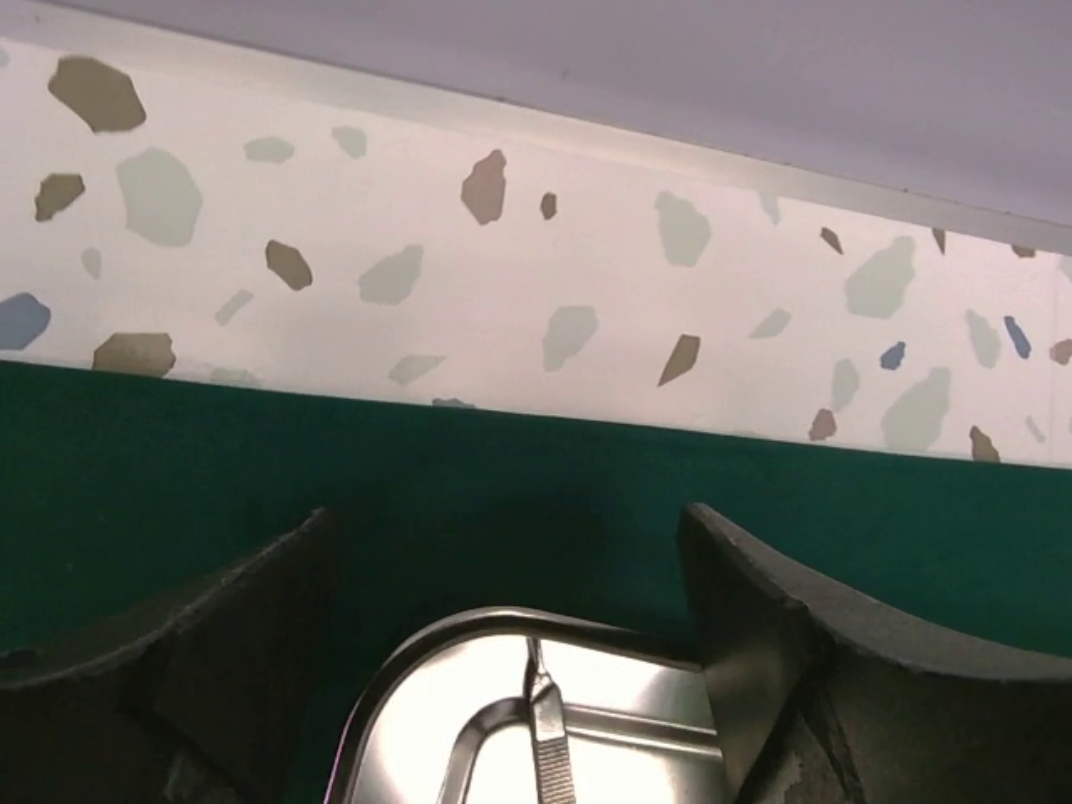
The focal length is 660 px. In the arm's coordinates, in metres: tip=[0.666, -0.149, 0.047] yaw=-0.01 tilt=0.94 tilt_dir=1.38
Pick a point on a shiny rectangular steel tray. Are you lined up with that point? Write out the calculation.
Shiny rectangular steel tray: pixel (438, 729)
Where the gripper would land if it went straight down: (492, 507)
Offset right in the picture ≈ -0.013 m
Offset up in the picture ≈ -0.055 m
Picture right, in the arm's axes = (cos(yaw), sin(yaw)) = (cos(-0.01), sin(-0.01)) = (1.000, -0.010)
Picture up, in the arm's axes = (-sin(yaw), cos(yaw)) = (0.010, 1.000)
Move = offset right × picture right + offset up × picture up = -0.013 × (1.000, -0.010) + (-0.055) × (0.010, 1.000) = (-0.014, -0.055) m
Target = tip + move = (0.666, -0.149) + (-0.014, -0.055) = (0.652, -0.204) m
Distance to move = √((-0.014)² + (-0.055)²) = 0.057 m
Lined up (within 0.02 m)? 0.057 ≥ 0.02, so no
